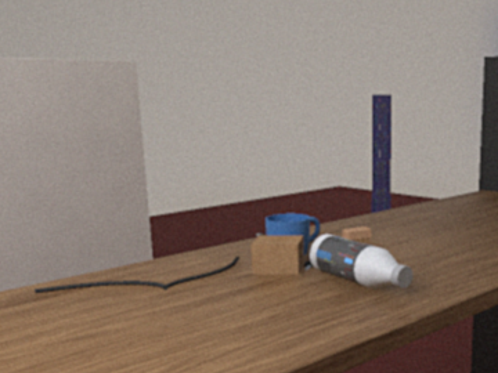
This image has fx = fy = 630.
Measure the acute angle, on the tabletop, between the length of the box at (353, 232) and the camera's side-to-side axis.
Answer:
21 degrees.
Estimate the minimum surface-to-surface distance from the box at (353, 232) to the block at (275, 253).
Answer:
18 cm.
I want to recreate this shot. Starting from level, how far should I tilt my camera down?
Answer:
8 degrees.
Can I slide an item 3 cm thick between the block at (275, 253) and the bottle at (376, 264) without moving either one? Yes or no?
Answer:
No.
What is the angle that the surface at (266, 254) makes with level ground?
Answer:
90 degrees.
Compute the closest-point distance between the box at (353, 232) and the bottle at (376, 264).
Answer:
19 cm.
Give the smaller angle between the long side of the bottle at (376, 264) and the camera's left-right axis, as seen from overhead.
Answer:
59 degrees.
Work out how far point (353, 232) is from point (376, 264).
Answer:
34 cm.
